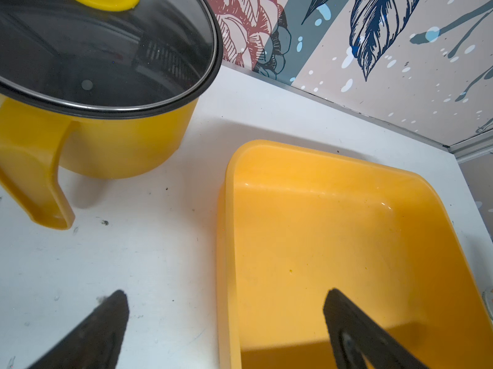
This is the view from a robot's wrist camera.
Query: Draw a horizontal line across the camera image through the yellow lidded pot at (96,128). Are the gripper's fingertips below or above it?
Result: below
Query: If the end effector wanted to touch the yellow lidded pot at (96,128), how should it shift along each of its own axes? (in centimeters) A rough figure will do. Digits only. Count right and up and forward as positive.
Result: (-8, 6, 6)
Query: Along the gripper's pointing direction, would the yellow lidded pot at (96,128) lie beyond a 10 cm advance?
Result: no
